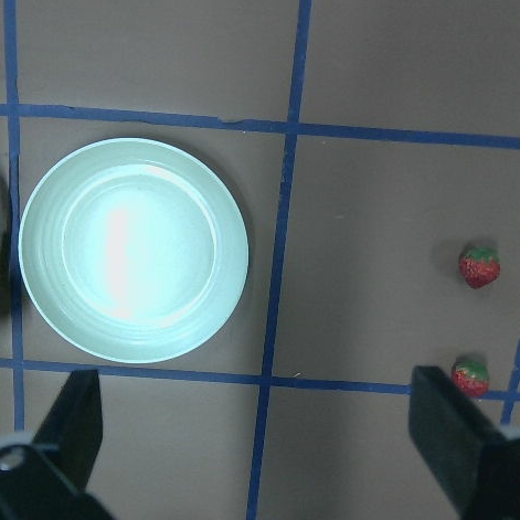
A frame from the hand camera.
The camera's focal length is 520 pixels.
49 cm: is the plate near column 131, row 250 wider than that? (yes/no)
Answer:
No.
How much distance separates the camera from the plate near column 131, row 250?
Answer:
45.9 cm.
